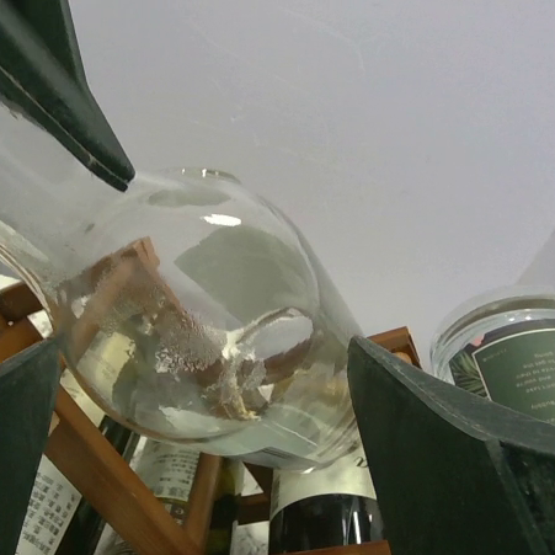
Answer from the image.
In the photo, the dark bottle near 324,506 is found to the right of the gripper.
For the white label near 346,475 versus the wine rack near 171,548, the item nearer the tool tip is the wine rack.
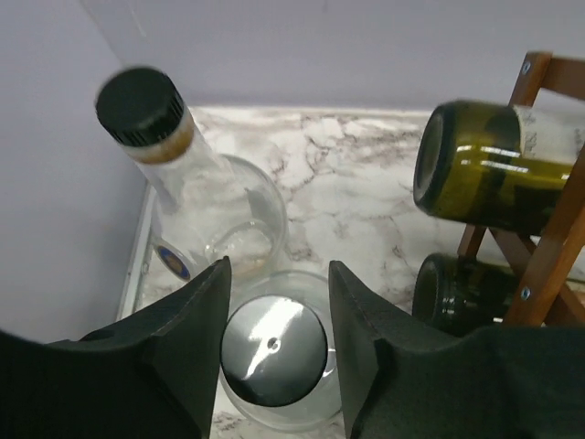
In the photo, the black cap is found to the left of the gripper.
